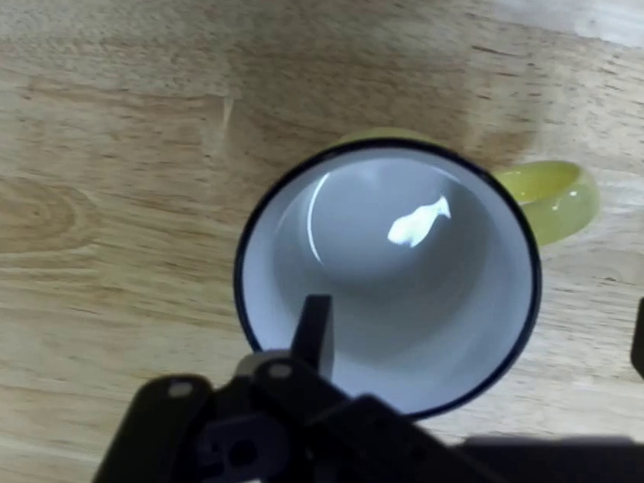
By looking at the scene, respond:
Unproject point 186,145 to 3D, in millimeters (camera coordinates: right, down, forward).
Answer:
(-59, -42, 257)

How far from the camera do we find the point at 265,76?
24.4 cm

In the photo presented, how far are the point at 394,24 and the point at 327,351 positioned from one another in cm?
15.3

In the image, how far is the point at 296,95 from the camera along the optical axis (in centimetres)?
24.5

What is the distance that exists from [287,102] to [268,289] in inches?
3.59

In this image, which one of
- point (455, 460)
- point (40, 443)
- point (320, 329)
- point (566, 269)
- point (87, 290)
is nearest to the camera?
point (455, 460)

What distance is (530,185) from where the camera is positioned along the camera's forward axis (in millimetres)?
206

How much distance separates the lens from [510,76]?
0.767ft

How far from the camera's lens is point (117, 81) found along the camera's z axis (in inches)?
9.88

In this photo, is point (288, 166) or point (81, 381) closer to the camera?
point (288, 166)

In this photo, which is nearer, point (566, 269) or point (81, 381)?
point (566, 269)

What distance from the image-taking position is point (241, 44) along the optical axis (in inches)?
9.50

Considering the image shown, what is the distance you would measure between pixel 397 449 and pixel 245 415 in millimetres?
39

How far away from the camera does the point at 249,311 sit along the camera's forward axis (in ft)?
0.599

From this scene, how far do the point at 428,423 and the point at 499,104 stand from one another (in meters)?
0.165

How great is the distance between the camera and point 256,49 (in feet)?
0.792

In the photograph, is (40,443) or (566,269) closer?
(566,269)

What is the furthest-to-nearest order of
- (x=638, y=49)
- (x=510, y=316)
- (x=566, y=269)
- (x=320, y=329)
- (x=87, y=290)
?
(x=87, y=290)
(x=566, y=269)
(x=638, y=49)
(x=510, y=316)
(x=320, y=329)

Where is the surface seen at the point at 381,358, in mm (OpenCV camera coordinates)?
(23, 45, 214)

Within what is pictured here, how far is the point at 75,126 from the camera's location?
259 millimetres

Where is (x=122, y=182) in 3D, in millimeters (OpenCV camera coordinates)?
(-89, -27, 265)

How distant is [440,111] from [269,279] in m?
0.108

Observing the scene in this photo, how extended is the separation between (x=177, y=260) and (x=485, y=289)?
145mm
